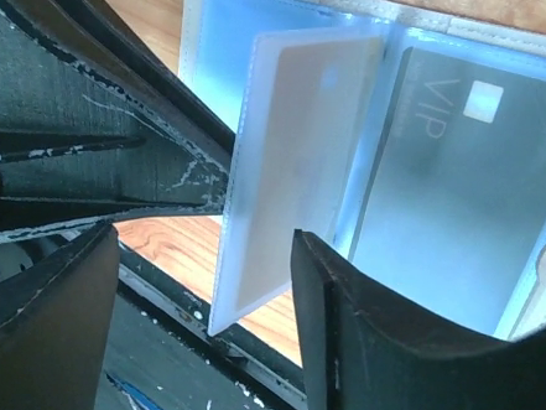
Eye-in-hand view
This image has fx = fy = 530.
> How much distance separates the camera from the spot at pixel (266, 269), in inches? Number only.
6.4
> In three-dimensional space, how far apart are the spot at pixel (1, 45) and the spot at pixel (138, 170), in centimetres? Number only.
4.5
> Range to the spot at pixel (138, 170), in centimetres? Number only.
14.0
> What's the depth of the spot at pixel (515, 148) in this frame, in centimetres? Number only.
16.0
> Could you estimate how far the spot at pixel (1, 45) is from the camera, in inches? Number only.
4.6
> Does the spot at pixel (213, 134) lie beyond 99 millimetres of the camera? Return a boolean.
True
